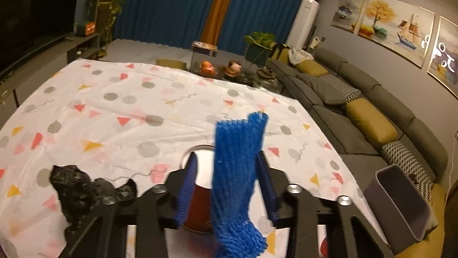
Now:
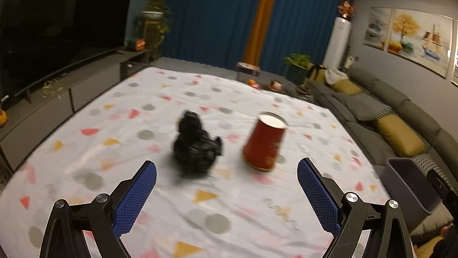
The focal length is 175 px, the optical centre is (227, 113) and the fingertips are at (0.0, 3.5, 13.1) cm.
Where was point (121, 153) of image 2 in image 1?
[23, 209]
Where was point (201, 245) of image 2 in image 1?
out of view
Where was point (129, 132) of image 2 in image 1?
[29, 174]
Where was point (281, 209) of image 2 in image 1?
out of view
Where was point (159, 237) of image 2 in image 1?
out of view
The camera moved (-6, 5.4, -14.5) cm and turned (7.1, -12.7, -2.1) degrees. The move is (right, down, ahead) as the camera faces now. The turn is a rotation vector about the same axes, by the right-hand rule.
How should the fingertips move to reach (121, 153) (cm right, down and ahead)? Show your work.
Same point in image 1: (23, 209)
Lens distortion: too large to triangulate
Estimated depth ≈ 24.5 cm
Right of the camera ≈ -17.6 cm
Down from the camera ≈ 6.5 cm
From the fingertips = (right, down, depth) − fingertips = (-17.6, 6.5, 24.5) − (0.0, 3.5, 13.1) = (-17.6, 3.0, 11.4) cm
Between the fingers? no
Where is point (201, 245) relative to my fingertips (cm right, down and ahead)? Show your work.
Same point in image 1: out of view, so can't triangulate
Estimated depth ≈ 15.8 cm
Right of the camera ≈ -3.1 cm
Down from the camera ≈ 15.1 cm
From the fingertips = (right, down, depth) − fingertips = (-3.1, 15.1, 15.8) − (0.0, 3.5, 13.1) = (-3.1, 11.6, 2.7) cm
Between the fingers? no
